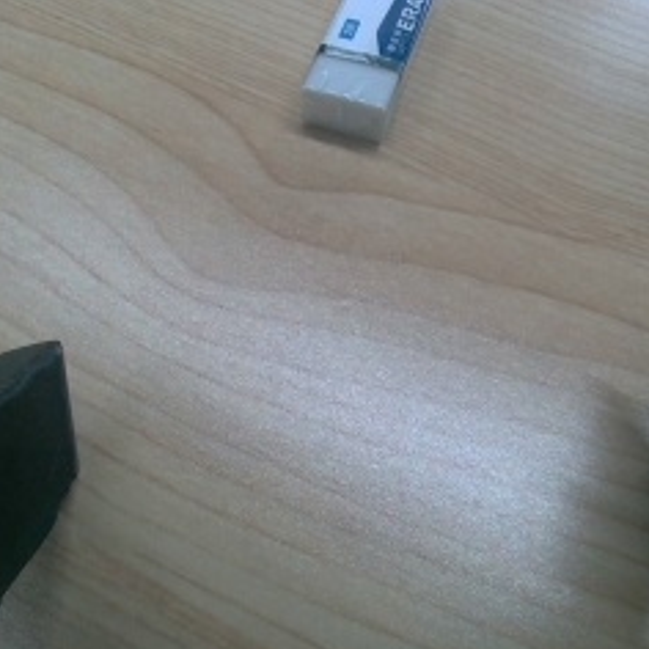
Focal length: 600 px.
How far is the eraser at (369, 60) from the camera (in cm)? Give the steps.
True span ≈ 1.7 cm
Edges: (321, 44), (402, 72)
Span in pixels = √((402 − 321)² + (72 − 44)²) = 86 px
Distance = focal length × true span ÷ span in pixels = 600 × 1.7 ÷ 86 = 11.9 cm
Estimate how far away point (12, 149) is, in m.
0.12
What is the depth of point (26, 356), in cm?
7.7
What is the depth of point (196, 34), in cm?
13.5
